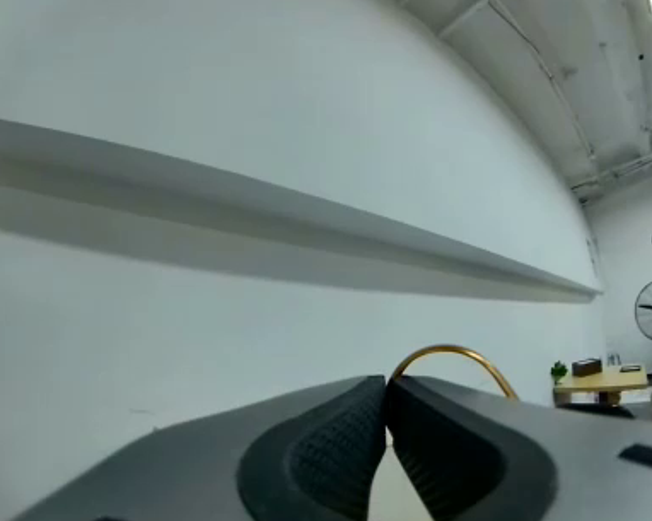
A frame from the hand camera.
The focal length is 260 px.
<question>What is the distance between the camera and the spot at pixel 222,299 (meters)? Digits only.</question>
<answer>0.551</answer>
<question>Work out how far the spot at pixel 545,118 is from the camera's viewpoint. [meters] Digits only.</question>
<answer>1.785</answer>
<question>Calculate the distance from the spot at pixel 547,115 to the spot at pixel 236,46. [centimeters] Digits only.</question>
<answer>286.8</answer>
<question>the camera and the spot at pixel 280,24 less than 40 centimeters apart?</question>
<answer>no</answer>
